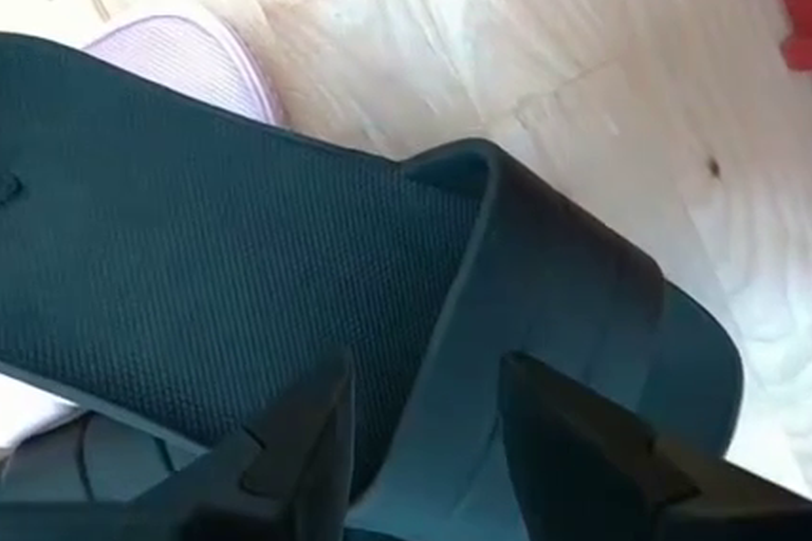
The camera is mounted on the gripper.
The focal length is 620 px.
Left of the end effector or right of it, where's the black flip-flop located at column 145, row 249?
left
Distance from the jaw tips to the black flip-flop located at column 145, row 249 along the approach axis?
4.2 cm
